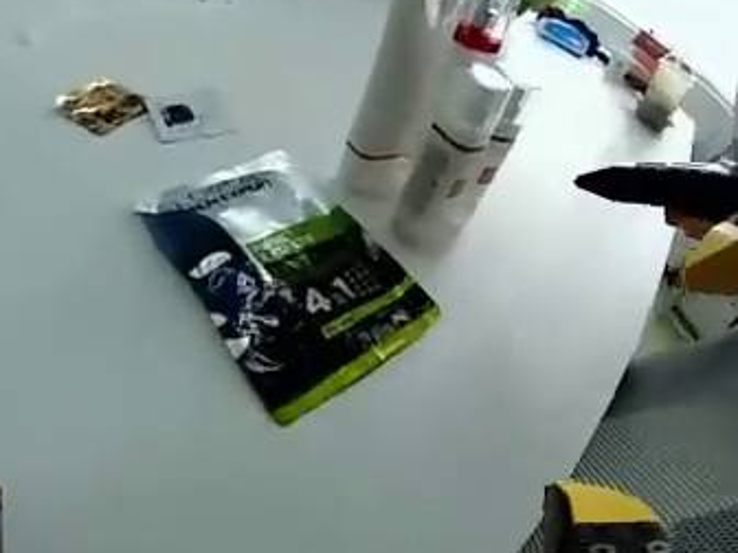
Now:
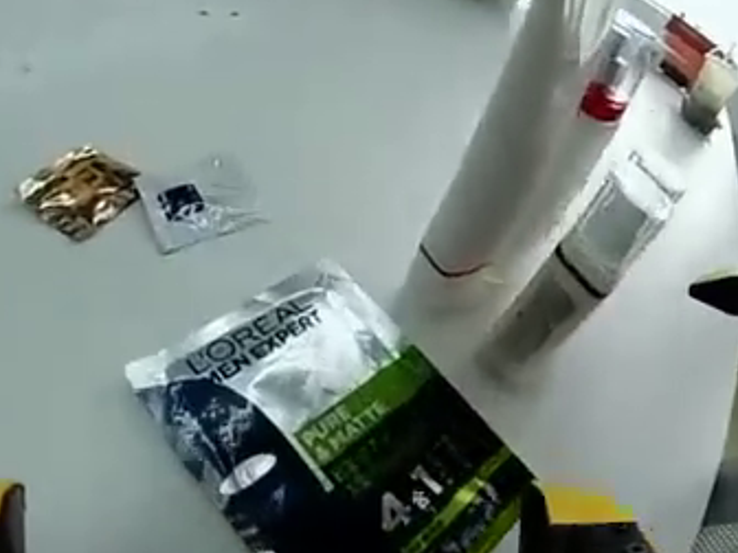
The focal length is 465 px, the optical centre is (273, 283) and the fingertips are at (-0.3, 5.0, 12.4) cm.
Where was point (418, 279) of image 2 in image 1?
[346, 168]
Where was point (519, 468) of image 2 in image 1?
[422, 295]
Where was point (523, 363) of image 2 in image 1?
[422, 215]
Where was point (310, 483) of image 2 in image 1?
[255, 275]
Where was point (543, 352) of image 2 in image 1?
[436, 205]
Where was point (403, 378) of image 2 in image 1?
[329, 223]
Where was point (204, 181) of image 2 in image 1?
[195, 104]
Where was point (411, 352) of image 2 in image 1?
[337, 210]
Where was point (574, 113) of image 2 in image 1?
[449, 40]
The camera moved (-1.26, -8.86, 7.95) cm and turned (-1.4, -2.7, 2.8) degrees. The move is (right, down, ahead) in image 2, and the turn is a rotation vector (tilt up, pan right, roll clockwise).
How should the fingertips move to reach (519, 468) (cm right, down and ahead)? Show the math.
Match in image 1: (422, 295)
Lens distortion: too large to triangulate
Depth ≈ 17.9 cm
Right of the camera ≈ 11.2 cm
Down from the camera ≈ 8.5 cm
From the fingertips = (right, down, depth) − fingertips = (11.2, 8.5, 17.9) − (-0.3, 5.0, 12.4) = (11.5, 3.5, 5.5) cm
Between the fingers? no
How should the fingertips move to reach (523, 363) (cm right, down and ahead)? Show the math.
Match in image 1: (422, 215)
Lens distortion: too large to triangulate
Depth ≈ 18.9 cm
Right of the camera ≈ 11.5 cm
Down from the camera ≈ 3.6 cm
From the fingertips = (right, down, depth) − fingertips = (11.5, 3.6, 18.9) − (-0.3, 5.0, 12.4) = (11.8, -1.4, 6.5) cm
Between the fingers? no
